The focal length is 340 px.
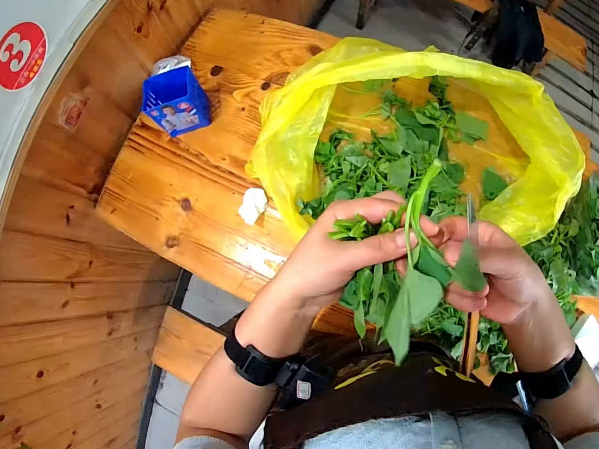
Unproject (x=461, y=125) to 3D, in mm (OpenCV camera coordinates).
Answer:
(324, -206, 602)

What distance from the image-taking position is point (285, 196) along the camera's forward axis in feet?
1.81

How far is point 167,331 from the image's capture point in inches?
37.29

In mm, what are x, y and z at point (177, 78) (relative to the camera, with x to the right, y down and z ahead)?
(-248, -278, 577)

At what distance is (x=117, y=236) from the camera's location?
86.1 centimetres

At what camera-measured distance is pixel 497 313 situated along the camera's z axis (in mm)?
267

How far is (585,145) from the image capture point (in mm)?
833

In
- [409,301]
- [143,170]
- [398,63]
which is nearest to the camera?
[409,301]

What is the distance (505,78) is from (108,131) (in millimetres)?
766

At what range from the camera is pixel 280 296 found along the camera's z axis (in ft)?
0.92

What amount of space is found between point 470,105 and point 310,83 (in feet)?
1.17

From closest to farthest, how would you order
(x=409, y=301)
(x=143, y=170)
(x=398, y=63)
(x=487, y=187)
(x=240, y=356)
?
(x=409, y=301), (x=240, y=356), (x=398, y=63), (x=487, y=187), (x=143, y=170)

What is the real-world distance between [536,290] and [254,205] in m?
0.47

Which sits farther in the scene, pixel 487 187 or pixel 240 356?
pixel 487 187

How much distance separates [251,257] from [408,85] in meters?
0.47

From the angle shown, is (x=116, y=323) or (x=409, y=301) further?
(x=116, y=323)

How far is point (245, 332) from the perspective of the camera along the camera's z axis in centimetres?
29.8

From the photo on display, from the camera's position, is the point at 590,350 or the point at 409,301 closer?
the point at 409,301

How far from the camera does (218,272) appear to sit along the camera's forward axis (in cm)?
61.3

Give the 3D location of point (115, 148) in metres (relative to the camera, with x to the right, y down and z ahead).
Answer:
(-0.423, -0.164, 0.662)

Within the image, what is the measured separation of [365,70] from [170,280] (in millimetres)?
1023

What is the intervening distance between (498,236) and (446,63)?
1.021 ft

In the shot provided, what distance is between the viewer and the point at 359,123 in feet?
2.04
